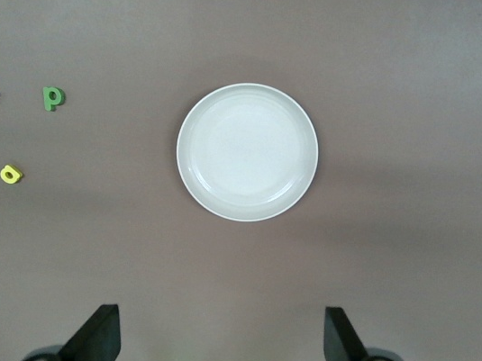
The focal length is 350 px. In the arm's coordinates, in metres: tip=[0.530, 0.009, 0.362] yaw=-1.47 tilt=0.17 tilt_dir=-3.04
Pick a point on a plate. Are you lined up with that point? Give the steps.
Plate: at (247, 150)
Spot straight below the gripper: (238, 158)
Gap right in the picture ≈ 0.014 m
Gap up in the picture ≈ 0.011 m
Picture right, in the arm's axes = (cos(yaw), sin(yaw)) = (cos(-1.47), sin(-1.47)) = (0.101, -0.995)
Picture up, in the arm's axes = (-sin(yaw), cos(yaw)) = (0.995, 0.101)
Move = gap right · picture right + gap up · picture up = 0.014 · (0.101, -0.995) + 0.011 · (0.995, 0.101) = (0.012, -0.013) m
New position = tip + move = (0.530, 0.009) + (0.012, -0.013) = (0.542, -0.004) m
Length of the move = √(0.012² + (-0.013)²) = 0.018 m
Lined up (within 0.02 m)? 0.018 < 0.02, so yes
